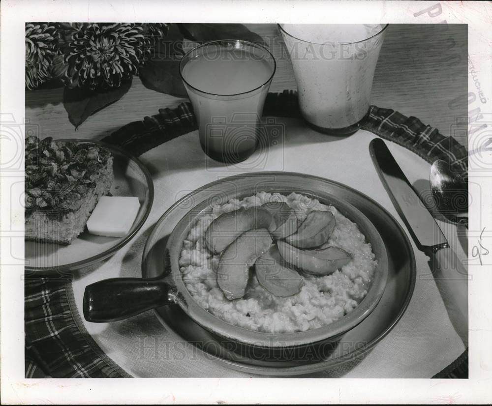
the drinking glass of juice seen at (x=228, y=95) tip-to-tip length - 9.6 cm
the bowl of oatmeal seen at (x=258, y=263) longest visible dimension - 21.1 cm
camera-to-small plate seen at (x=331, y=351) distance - 53.2 cm
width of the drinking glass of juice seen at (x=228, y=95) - 6.1 cm
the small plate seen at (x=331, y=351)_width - 19.0 cm
